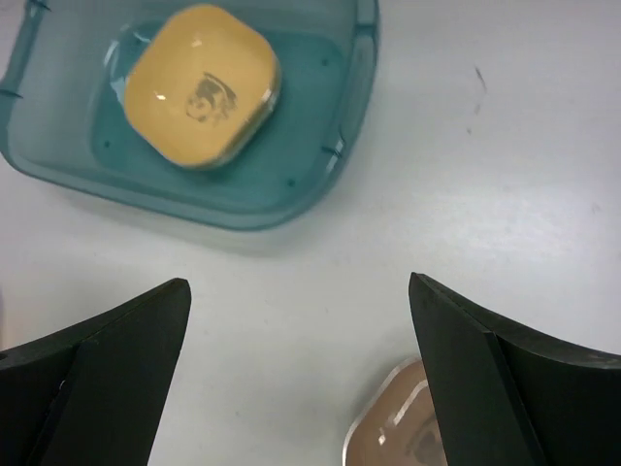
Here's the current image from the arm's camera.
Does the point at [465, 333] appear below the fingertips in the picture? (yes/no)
yes
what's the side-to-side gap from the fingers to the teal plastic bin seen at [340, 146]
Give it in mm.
right: 26 mm
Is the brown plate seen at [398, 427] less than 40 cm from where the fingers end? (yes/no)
yes
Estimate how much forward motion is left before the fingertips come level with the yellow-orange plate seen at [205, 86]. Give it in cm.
about 26.8 cm
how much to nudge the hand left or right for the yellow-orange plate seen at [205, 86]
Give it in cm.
left: 9.7 cm
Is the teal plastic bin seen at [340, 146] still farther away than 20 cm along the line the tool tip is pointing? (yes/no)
no
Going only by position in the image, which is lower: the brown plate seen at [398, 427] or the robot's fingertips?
the brown plate seen at [398, 427]
